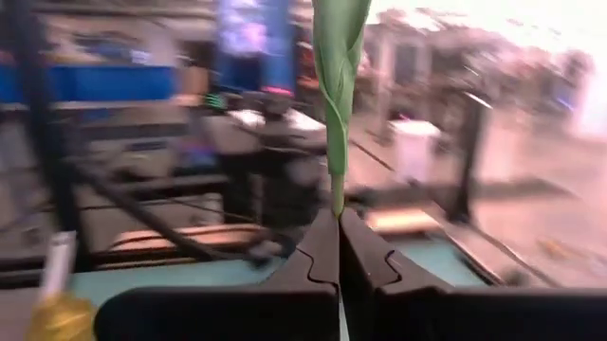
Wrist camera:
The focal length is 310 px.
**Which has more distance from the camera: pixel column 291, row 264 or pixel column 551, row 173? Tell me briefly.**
Pixel column 551, row 173 is further.

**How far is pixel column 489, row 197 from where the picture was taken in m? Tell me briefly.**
Estimated at 2.78 metres.

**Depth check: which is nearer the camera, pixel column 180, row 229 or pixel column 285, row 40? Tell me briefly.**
Pixel column 180, row 229.

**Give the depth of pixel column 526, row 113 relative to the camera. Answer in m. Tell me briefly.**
3.34 metres from the camera.

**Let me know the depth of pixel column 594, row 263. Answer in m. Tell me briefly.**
I'd estimate 1.85 metres.

